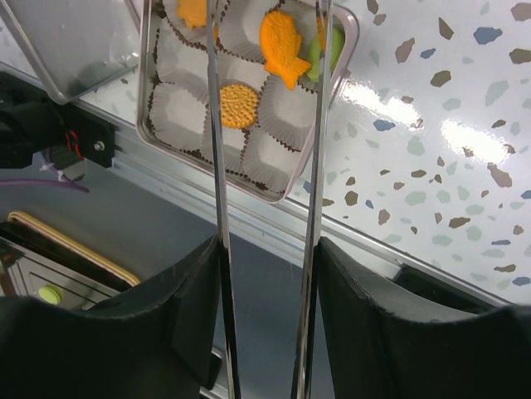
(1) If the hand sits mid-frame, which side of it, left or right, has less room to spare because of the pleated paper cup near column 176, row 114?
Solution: left
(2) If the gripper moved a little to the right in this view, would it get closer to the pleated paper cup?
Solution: no
